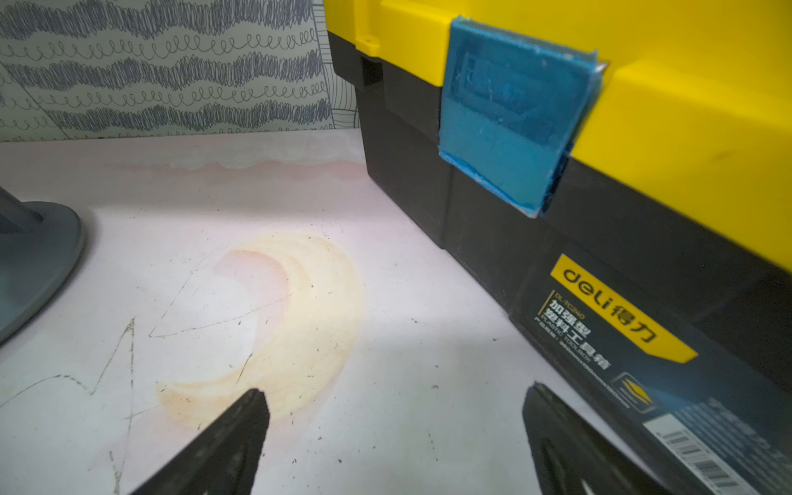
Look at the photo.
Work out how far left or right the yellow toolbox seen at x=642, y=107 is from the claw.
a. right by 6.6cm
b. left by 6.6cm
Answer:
a
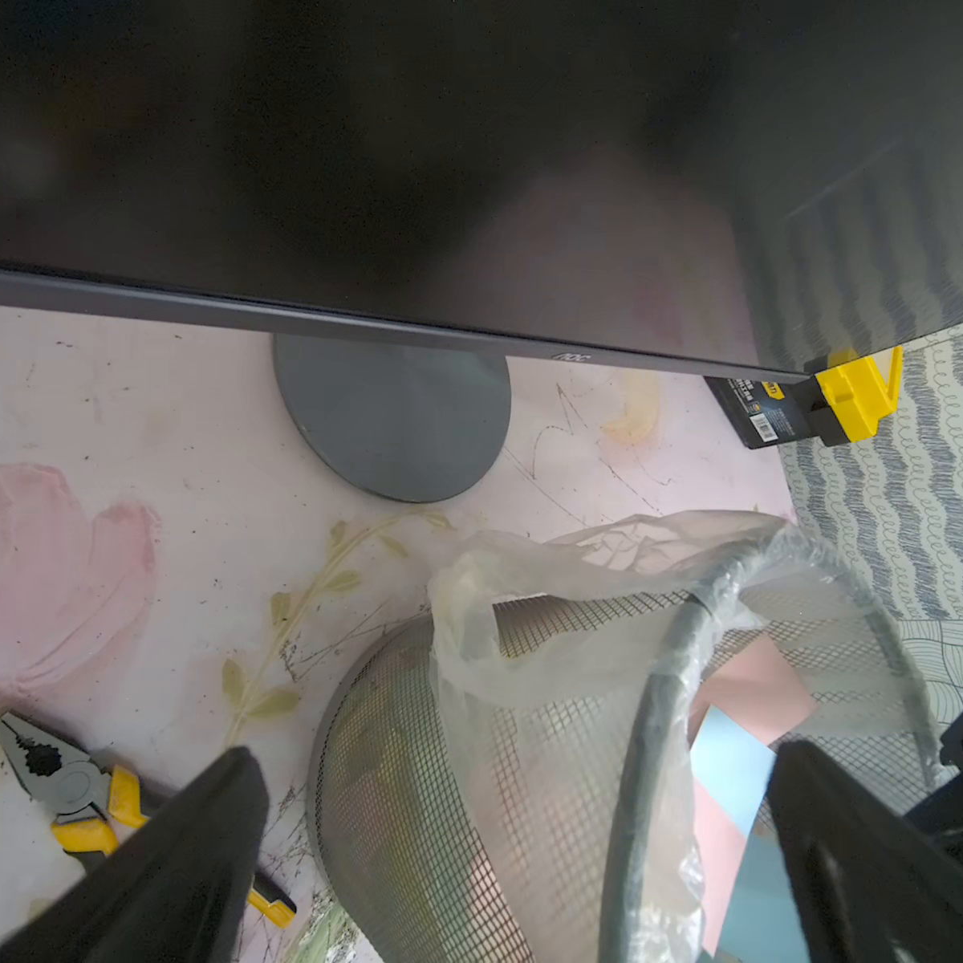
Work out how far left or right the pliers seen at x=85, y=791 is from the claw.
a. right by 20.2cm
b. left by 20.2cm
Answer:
b
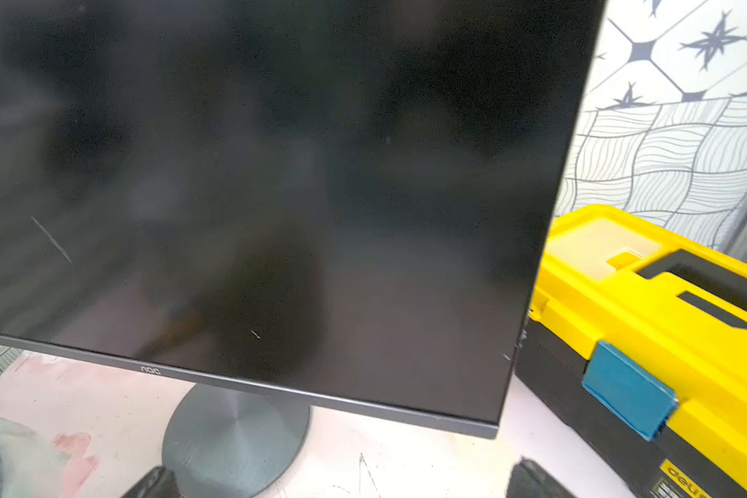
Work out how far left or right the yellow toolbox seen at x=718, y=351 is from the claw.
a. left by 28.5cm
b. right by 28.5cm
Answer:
b
